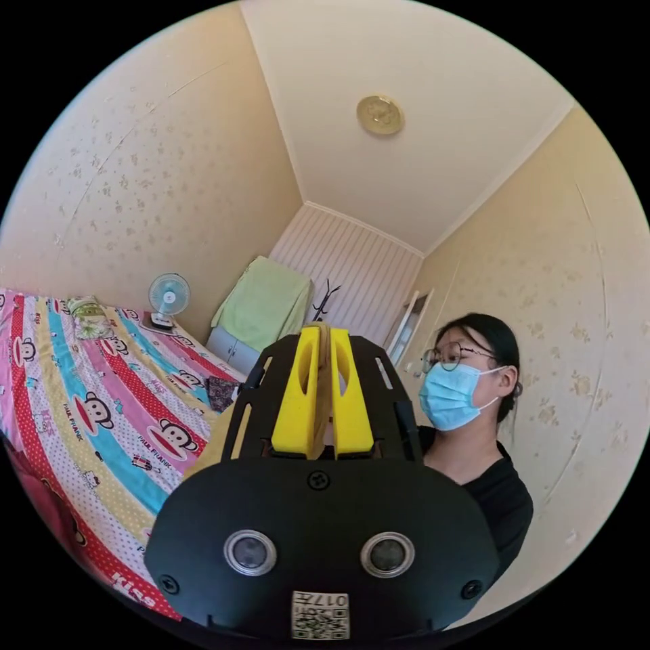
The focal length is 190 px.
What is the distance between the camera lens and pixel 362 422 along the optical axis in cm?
6.9

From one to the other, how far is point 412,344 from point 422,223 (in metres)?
1.536

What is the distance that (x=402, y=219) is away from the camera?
2.100 m

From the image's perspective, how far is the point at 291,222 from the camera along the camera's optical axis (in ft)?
8.837

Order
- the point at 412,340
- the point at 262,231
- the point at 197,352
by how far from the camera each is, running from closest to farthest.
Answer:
the point at 197,352 → the point at 412,340 → the point at 262,231

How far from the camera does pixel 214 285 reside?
196.7cm

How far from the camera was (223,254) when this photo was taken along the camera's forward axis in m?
1.844

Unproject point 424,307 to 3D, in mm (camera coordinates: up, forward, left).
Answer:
(248, 1720, -935)

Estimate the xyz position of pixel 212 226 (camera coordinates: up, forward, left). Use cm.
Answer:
(102.8, 148.5, 112.8)

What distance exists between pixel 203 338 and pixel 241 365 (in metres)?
0.656

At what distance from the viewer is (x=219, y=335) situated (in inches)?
87.28

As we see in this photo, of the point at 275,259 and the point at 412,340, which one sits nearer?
the point at 412,340

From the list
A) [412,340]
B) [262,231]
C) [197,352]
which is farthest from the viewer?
[262,231]

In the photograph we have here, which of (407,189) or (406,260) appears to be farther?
(406,260)

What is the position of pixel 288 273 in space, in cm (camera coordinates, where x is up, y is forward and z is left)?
(76.2, 235.7, 51.8)

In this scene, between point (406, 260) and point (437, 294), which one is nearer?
point (437, 294)

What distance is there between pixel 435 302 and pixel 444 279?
0.889 ft

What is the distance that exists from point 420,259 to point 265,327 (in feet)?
7.948

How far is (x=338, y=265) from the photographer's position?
2.633 metres

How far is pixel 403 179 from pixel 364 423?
2.268m

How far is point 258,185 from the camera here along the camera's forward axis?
5.506ft

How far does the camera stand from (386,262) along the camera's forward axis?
2.610 metres

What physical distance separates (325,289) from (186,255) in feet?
5.752
